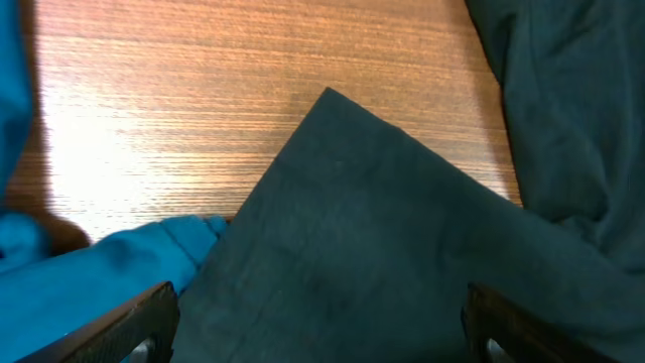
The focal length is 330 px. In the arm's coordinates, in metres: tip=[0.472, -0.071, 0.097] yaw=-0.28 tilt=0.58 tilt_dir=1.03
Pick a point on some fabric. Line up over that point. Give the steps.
Fabric: pixel (61, 290)
Spot straight below the gripper: (293, 255)
Gap right in the picture ≈ -0.103 m
Gap up in the picture ≈ -0.010 m
Picture right, in the arm's axes = (cos(yaw), sin(yaw)) = (cos(-0.28), sin(-0.28)) = (0.961, -0.276)
Picture up, in the arm's axes = (-sin(yaw), cos(yaw)) = (0.276, 0.961)
Move = gap right * picture right + gap up * picture up = -0.103 * (0.961, -0.276) + (-0.010) * (0.276, 0.961) = (-0.102, 0.019) m
Goal = tip + move = (0.472, -0.071) + (-0.102, 0.019) = (0.370, -0.052) m
Length of the move = sqrt((-0.102)^2 + 0.019^2) = 0.104 m
Lined up already (within 0.02 m)? 0.104 >= 0.02, so no
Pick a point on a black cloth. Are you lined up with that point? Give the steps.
Black cloth: pixel (368, 230)
Spot straight below the gripper: (293, 255)
Gap right in the picture ≈ 0.048 m
Gap up in the picture ≈ 0.015 m
Picture right, in the arm's axes = (cos(yaw), sin(yaw)) = (cos(-0.28), sin(-0.28)) = (0.961, -0.276)
Picture up, in the arm's axes = (-sin(yaw), cos(yaw)) = (0.276, 0.961)
Move = gap right * picture right + gap up * picture up = 0.048 * (0.961, -0.276) + 0.015 * (0.276, 0.961) = (0.050, 0.001) m
Goal = tip + move = (0.472, -0.071) + (0.050, 0.001) = (0.522, -0.070) m
Length of the move = sqrt(0.050^2 + 0.001^2) = 0.050 m
Lined up (within 0.02 m)? 0.050 >= 0.02, so no
